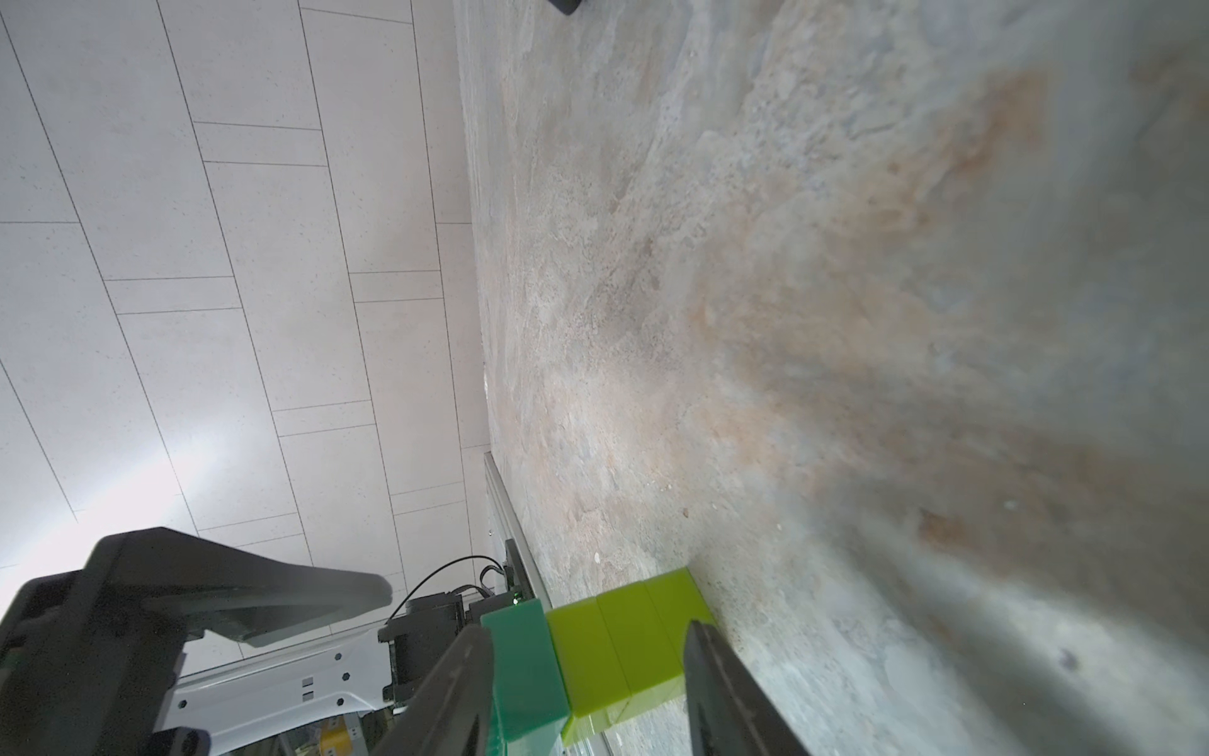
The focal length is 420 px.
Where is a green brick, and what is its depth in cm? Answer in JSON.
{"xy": [594, 678], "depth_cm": 13.6}
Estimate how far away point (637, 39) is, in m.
0.149
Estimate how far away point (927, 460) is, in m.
0.079
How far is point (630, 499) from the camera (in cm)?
20.9
